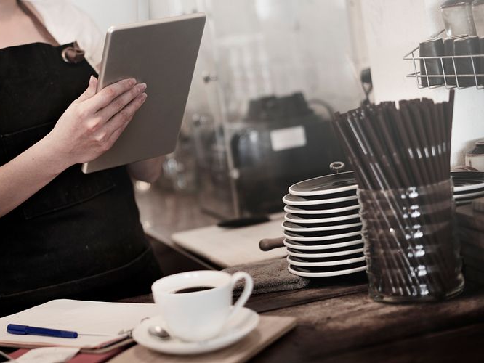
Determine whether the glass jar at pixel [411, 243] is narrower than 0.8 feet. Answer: yes
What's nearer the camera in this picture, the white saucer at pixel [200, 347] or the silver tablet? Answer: the white saucer
